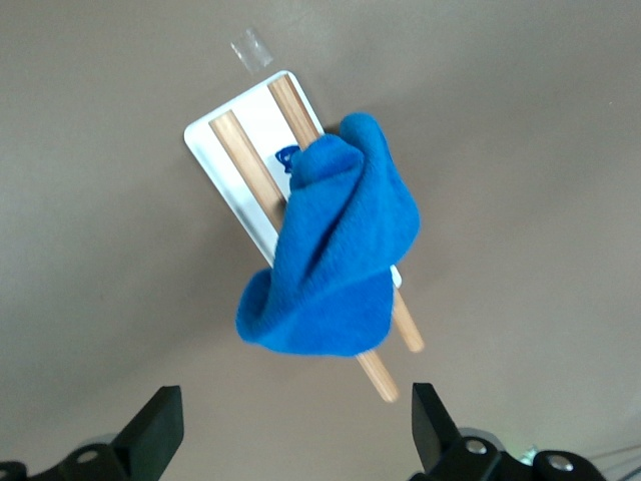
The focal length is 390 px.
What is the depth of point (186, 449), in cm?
41.9
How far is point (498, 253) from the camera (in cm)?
44.5
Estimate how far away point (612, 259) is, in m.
0.496
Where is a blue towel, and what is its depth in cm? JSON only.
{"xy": [301, 301], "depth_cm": 17.4}
